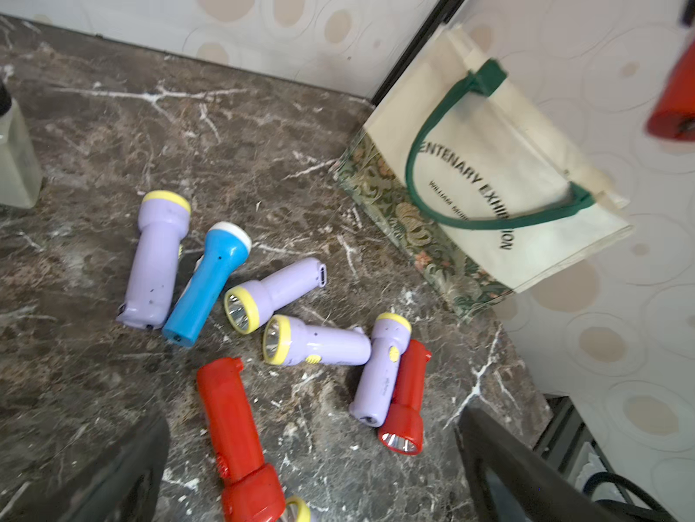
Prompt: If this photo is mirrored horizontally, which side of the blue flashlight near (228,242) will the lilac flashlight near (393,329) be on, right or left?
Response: Left

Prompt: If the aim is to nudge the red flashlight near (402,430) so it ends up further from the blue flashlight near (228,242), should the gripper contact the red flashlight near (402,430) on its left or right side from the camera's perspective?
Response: Left

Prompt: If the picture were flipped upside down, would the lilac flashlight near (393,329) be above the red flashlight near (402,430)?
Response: No

